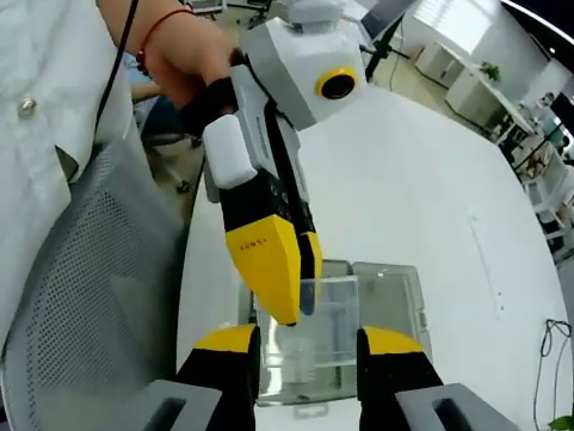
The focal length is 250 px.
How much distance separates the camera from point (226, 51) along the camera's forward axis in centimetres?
13.4

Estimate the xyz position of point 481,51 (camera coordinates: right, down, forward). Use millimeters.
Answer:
(3842, -3375, 3150)

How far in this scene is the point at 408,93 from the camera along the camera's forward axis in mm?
2694

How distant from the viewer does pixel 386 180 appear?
461 millimetres

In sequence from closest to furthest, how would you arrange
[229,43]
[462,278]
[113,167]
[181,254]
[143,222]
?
[229,43], [113,167], [143,222], [181,254], [462,278]

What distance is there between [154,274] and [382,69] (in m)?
3.697

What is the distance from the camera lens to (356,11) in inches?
74.43

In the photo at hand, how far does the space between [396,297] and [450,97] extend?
4059 millimetres

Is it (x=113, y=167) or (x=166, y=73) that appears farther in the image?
(x=113, y=167)

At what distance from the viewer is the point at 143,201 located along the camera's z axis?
0.237m

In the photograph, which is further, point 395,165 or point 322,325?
point 395,165

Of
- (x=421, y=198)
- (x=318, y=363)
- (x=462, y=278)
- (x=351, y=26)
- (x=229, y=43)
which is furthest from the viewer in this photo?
(x=351, y=26)

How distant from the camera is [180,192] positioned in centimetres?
119.9

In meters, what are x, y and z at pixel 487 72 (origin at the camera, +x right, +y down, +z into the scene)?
(3.134, -2.329, 2.585)

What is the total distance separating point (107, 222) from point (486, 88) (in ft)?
13.838

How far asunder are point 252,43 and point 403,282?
33.2cm

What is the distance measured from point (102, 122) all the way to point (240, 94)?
143mm

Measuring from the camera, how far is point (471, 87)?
2.558 m

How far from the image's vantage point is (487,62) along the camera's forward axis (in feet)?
8.274

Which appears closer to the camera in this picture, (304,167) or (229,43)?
(229,43)

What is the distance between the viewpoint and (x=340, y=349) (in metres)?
0.112

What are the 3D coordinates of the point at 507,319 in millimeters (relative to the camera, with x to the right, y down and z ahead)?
(472, 229, 355)

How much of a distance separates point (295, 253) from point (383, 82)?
320.4 centimetres
